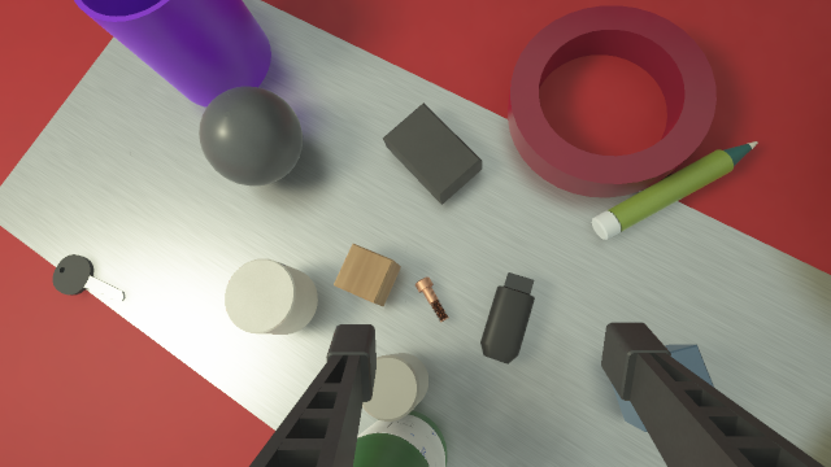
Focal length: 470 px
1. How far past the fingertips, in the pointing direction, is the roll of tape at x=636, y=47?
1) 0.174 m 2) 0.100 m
1)
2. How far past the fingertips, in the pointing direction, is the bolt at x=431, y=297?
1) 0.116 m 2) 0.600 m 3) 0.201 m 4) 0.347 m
1)
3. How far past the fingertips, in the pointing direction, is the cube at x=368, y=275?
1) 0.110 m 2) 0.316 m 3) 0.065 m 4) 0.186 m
1)
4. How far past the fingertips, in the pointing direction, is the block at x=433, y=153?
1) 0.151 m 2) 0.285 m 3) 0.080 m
1)
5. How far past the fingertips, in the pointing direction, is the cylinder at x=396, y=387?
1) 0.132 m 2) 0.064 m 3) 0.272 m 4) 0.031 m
2)
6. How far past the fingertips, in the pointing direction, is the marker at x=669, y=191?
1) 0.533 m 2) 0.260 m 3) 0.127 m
3)
